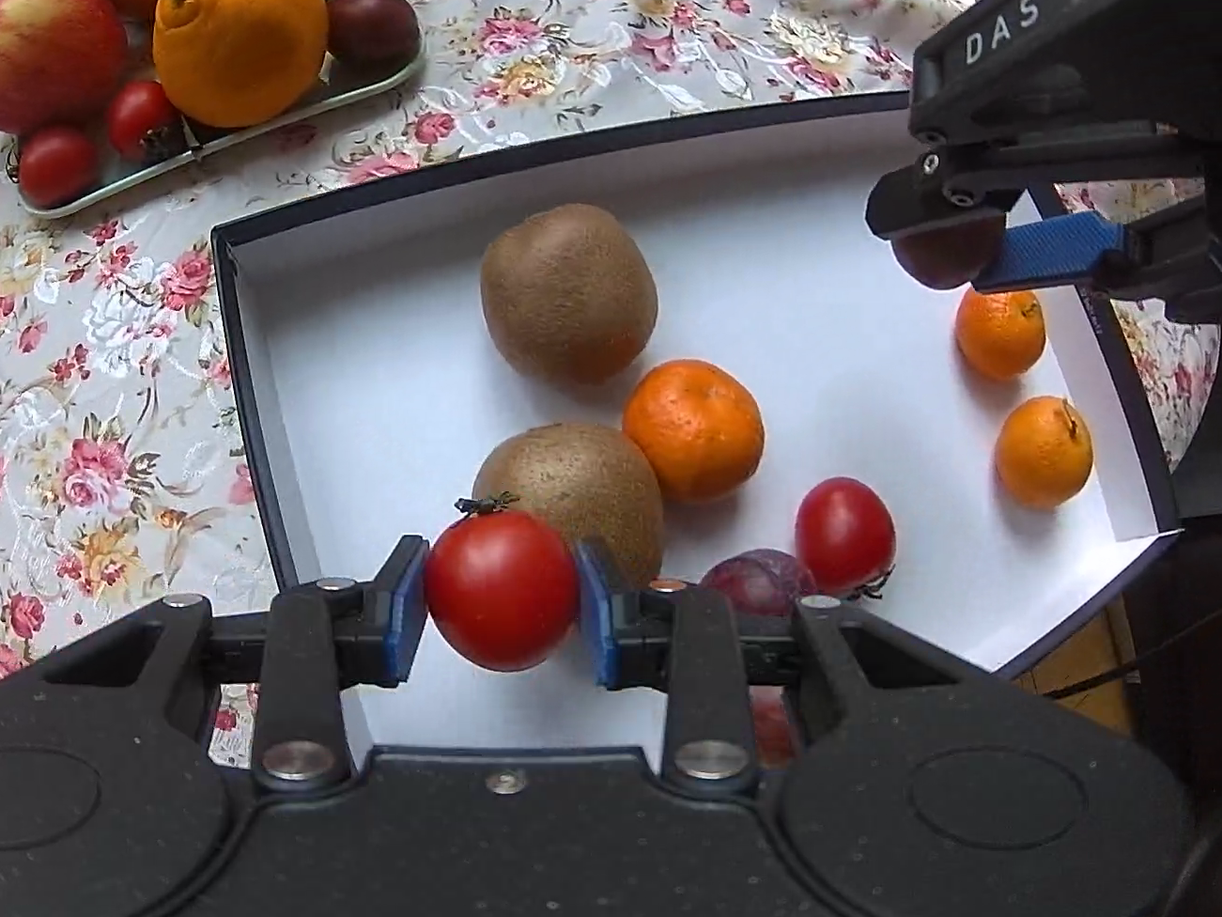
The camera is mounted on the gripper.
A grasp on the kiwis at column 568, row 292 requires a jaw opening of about 50 mm.
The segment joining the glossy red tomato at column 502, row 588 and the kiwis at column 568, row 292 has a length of 92 mm.
